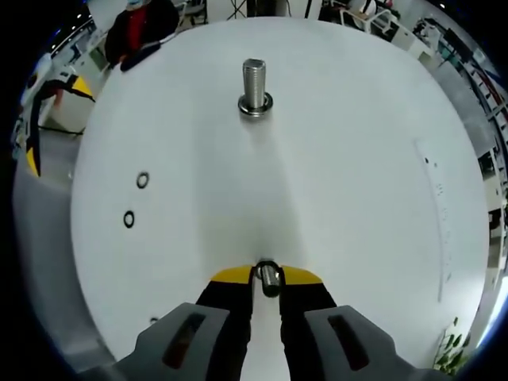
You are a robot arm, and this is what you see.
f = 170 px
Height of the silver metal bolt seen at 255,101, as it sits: 0.07 m
